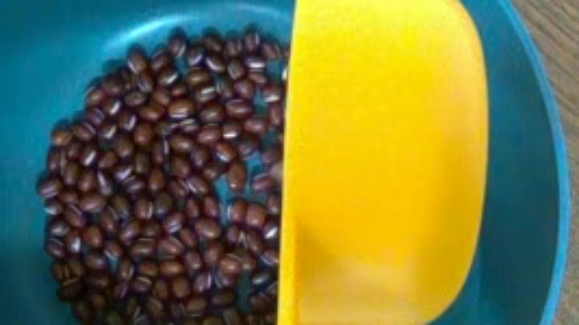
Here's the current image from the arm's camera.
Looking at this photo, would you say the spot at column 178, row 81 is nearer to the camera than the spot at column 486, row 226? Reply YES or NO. NO.
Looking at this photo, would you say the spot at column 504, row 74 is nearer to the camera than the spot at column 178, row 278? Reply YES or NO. YES.
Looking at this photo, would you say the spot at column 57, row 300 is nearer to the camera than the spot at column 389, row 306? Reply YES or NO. NO.
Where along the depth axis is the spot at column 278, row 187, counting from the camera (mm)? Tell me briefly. Depth: 214 millimeters.
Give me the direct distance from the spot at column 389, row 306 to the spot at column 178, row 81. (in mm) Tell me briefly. Looks like 130 millimeters.
